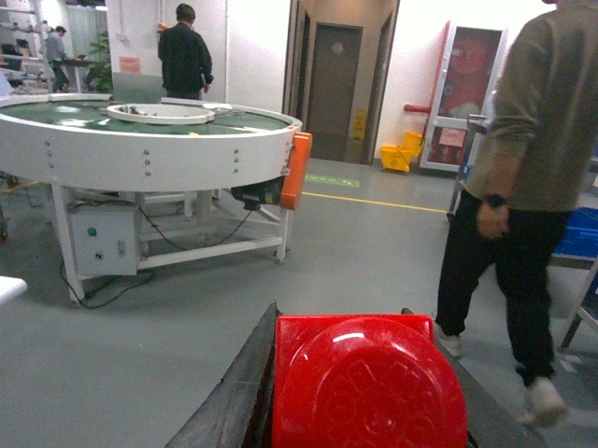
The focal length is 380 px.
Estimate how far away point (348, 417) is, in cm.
6.2
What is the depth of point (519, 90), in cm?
110.9
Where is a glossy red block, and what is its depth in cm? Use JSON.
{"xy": [364, 382], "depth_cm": 6.3}
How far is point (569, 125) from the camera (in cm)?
113.9
